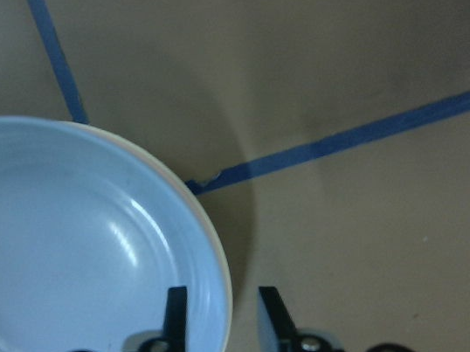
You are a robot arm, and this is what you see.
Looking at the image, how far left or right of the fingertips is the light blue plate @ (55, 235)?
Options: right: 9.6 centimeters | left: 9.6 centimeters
left: 9.6 centimeters

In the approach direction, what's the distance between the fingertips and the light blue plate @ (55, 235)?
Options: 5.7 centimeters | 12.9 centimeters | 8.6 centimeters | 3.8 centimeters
8.6 centimeters

